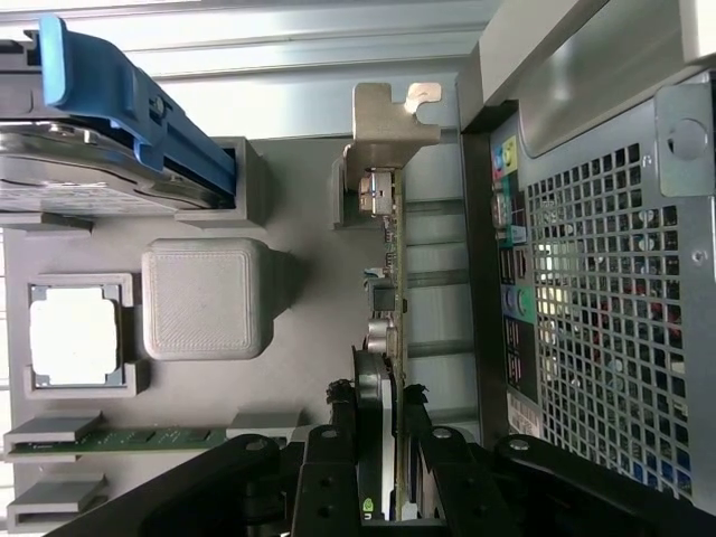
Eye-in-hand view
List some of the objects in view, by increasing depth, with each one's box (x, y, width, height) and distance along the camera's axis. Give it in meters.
gray plastic box: [142, 238, 143, 122], 0.101 m
gray component tray: [4, 140, 380, 358], 0.244 m

